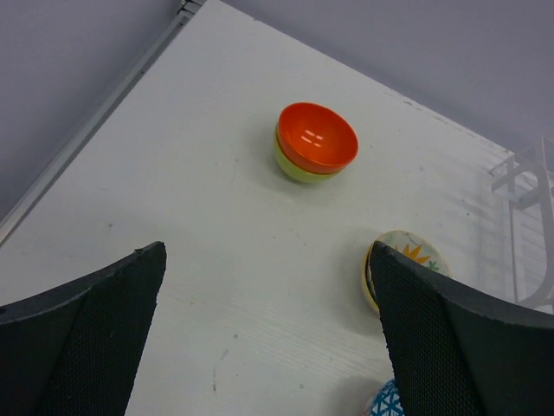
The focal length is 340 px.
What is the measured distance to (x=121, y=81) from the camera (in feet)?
1.632

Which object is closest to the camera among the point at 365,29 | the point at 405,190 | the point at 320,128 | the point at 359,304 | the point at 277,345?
the point at 277,345

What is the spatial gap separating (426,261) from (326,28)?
0.450m

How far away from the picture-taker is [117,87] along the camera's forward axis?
0.488 meters

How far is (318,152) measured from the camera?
1.558 feet

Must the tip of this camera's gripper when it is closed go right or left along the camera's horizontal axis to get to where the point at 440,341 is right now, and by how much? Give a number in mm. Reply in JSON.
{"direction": "right", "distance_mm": 49}

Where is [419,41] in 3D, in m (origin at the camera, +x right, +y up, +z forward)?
(0.241, 0.298, 0.587)

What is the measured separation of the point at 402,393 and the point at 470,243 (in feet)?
1.652

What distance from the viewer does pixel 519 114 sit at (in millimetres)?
641

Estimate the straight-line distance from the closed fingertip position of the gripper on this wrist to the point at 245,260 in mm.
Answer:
274

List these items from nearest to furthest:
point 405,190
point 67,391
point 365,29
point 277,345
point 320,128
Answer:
point 67,391
point 277,345
point 320,128
point 405,190
point 365,29

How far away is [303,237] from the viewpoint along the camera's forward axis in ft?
1.493

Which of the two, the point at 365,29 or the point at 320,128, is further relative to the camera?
the point at 365,29

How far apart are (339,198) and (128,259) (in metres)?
0.406

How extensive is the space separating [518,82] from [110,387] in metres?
0.740

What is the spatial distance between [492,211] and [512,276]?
0.115 meters

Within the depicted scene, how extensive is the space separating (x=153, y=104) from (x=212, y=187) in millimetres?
153

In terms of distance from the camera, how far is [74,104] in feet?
1.457

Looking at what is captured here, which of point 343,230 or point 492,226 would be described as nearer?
point 343,230

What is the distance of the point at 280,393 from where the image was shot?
364 millimetres

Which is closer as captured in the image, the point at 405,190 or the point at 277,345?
the point at 277,345

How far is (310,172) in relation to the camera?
17.03 inches

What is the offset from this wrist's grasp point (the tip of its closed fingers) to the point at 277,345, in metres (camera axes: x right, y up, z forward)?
(0.002, -0.129, 0.237)

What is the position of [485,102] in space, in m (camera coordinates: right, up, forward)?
(0.391, 0.208, 0.644)

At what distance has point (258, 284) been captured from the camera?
16.10 inches

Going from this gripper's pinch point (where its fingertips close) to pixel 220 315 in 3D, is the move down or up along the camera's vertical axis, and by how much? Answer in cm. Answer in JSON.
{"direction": "down", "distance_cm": 9.3}

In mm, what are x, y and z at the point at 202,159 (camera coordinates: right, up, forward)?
(-109, 71, 462)
